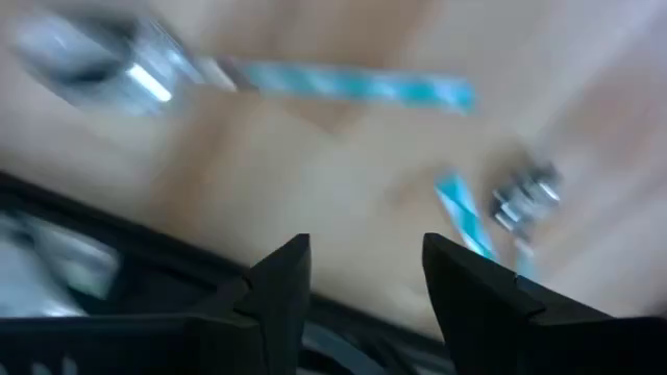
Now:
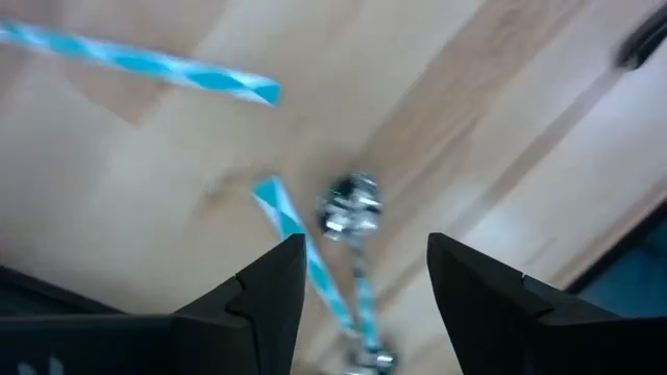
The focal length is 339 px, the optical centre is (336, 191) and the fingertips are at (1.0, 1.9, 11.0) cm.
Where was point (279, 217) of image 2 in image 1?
[457, 208]
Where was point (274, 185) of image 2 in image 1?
[454, 180]
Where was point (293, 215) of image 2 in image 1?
[470, 205]
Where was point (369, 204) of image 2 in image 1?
[539, 191]
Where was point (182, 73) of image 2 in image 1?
[385, 88]
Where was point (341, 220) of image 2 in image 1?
[512, 207]
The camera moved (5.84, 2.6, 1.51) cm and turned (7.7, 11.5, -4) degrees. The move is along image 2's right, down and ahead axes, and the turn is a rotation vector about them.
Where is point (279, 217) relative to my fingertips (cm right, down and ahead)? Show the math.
In image 1: (457, 208)
Lens distortion: small
Without the rotation = (457, 208) rotated by (-7.7, -11.5, 4) degrees = (383, 258)
Parallax in x = 383 - 279 = 104 px
Pixels from centre = 383 - 336 = 47 px
Depth = (focal length × move right - pixels from centre × move ahead) / parallax = (339 × 5.84 - 47 × 1.51) / 104 = (1979.76 - 70.97) / 104 = 1908.79 / 104 = 18.4 cm
Right of the camera = (x - centre x) × depth / focal length = (279 - 336) × 18.4 / 339 = -3.1 cm
Down from the camera = (y - centre y) × depth / focal length = (217 - 191) × 18.4 / 339 = 1.4 cm
From the fingertips = (right, down, depth) - fingertips = (-3.1, 1.4, 18.4) - (1.0, 1.9, 11.0) = (-4.1, -0.5, 7.4) cm
Would closing now pinch that exact spot? no
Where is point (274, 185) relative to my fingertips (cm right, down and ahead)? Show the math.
In image 1: (454, 180)
Lens distortion: small
Without the rotation = (454, 180) rotated by (-7.7, -11.5, 4) degrees = (381, 231)
Parallax in x = 381 - 274 = 107 px
Pixels from centre = 381 - 336 = 45 px
Depth = (focal length × move right - pixels from centre × move ahead) / parallax = (339 × 5.84 - 45 × 1.51) / 107 = (1979.76 - 67.95) / 107 = 1911.81 / 107 = 17.9 cm
Right of the camera = (x - centre x) × depth / focal length = (274 - 336) × 17.9 / 339 = -3.3 cm
Down from the camera = (y - centre y) × depth / focal length = (185 - 191) × 17.9 / 339 = -0.3 cm
From the fingertips = (right, down, depth) - fingertips = (-3.3, -0.3, 17.9) - (1.0, 1.9, 11.0) = (-4.3, -2.2, 6.9) cm
Would closing now pinch that exact spot? no
